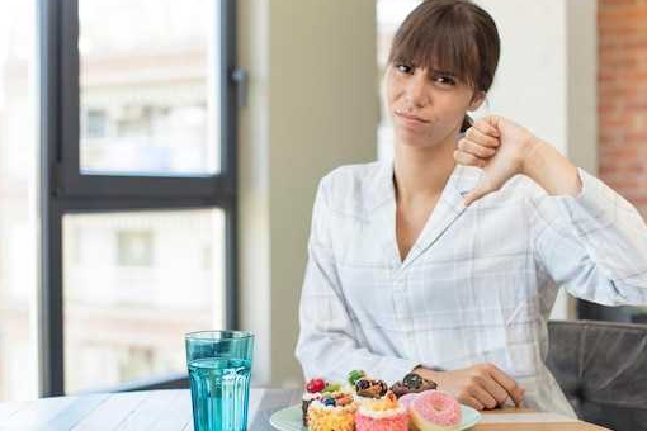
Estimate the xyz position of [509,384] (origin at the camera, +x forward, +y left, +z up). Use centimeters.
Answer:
(151, -26, -24)

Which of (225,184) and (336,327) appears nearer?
(336,327)

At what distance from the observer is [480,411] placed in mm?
1459

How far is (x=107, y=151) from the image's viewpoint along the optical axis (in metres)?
3.02

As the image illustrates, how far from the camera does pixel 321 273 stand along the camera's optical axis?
5.80 ft

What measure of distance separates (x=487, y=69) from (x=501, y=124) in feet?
0.81

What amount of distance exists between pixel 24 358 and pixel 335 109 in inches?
53.3

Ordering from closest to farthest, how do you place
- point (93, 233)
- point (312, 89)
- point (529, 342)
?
point (529, 342), point (93, 233), point (312, 89)

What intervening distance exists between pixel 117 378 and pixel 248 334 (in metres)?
1.92

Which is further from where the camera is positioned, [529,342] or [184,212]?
[184,212]

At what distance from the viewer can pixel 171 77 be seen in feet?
11.0

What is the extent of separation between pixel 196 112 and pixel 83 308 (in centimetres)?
75

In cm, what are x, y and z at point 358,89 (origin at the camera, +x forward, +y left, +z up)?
(377, -12, 45)

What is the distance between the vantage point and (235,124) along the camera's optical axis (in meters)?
3.43

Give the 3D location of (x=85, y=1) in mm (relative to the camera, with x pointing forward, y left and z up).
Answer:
(2953, 655, 589)

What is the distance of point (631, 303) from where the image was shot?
5.20 feet

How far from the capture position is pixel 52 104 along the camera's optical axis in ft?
9.19

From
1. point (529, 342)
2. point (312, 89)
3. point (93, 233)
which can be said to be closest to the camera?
point (529, 342)

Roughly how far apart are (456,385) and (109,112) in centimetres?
183

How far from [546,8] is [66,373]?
1658 millimetres

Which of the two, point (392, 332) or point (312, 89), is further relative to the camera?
point (312, 89)

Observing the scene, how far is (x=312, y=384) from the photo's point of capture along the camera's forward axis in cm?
135

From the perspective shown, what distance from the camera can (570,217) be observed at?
1489 mm
